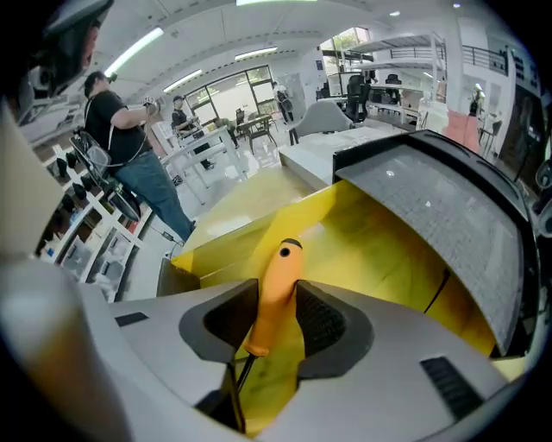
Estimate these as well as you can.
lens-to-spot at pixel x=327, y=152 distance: 0.21 m
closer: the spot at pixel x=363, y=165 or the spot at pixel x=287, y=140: the spot at pixel x=363, y=165
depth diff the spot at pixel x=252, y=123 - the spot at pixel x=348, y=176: 2.05 m
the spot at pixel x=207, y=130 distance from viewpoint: 1.36 m
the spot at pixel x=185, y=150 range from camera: 1.21 m
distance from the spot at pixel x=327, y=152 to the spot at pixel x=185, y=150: 1.62 m
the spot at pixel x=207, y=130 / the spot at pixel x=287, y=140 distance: 2.00 m
